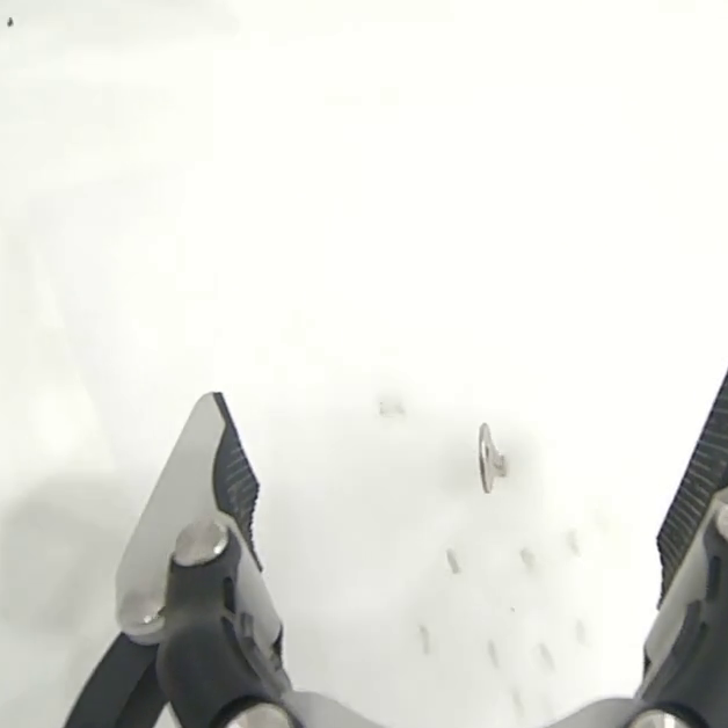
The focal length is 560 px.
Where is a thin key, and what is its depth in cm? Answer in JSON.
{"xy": [487, 460], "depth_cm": 17.9}
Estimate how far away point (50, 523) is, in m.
0.14
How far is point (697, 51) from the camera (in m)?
0.24
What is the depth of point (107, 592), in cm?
14.5
